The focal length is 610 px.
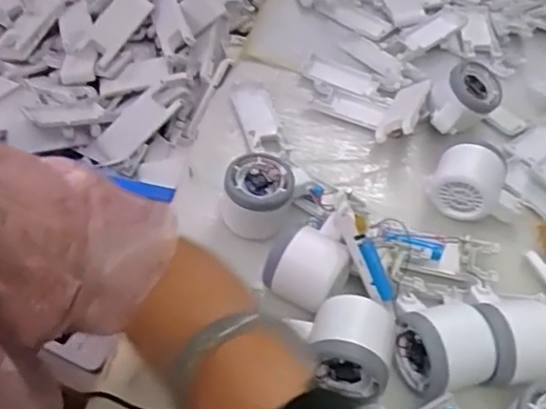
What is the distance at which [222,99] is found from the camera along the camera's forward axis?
0.64 metres

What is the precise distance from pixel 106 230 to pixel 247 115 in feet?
1.07

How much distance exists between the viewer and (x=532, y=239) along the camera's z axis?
54.2 centimetres

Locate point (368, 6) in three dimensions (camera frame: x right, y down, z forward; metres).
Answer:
(0.122, -0.253, 0.779)

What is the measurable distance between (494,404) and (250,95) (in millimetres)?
370

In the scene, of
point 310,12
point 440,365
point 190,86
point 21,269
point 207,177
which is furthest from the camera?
point 310,12

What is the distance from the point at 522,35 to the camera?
29.41 inches

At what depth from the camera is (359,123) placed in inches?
24.93

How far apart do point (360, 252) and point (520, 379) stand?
0.469 ft

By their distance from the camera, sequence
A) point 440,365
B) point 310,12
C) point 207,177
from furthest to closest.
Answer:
1. point 310,12
2. point 207,177
3. point 440,365

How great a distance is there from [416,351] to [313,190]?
0.17 metres

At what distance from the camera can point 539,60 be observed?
2.397 ft

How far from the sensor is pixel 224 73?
68.7 centimetres

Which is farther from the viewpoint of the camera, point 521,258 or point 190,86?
point 190,86

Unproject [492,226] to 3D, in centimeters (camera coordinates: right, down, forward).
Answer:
(20.2, 2.0, 56.4)

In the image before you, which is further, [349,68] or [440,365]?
[349,68]

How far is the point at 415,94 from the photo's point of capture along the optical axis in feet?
2.14

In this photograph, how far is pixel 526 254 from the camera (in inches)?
21.04

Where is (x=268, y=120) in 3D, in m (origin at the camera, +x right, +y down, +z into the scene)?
(-0.005, -0.085, 0.612)

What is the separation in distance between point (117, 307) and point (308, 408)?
0.14 m

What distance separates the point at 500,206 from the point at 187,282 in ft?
1.05

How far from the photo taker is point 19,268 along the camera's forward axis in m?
0.26
